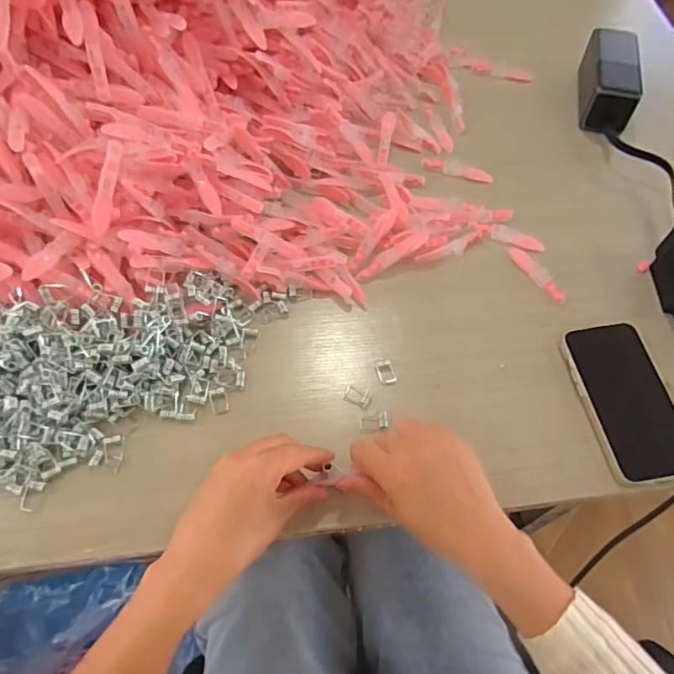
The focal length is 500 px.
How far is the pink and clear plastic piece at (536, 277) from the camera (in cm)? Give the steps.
Opposite edges: (509, 246), (564, 301)
Actual size ≈ 7.5 cm
Apparent size = √((564 − 509)² + (301 − 246)²) = 78 px
Depth = focal length × actual size / apparent size = 500 × 7.5 / 78 = 48.1 cm
